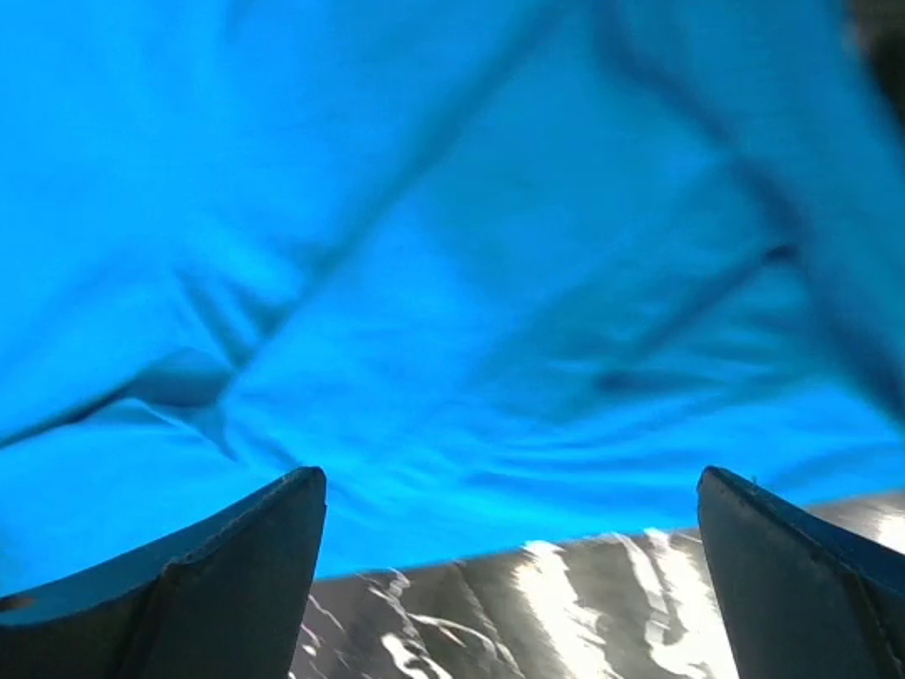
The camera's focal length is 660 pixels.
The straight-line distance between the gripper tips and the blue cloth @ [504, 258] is 6.4 cm.
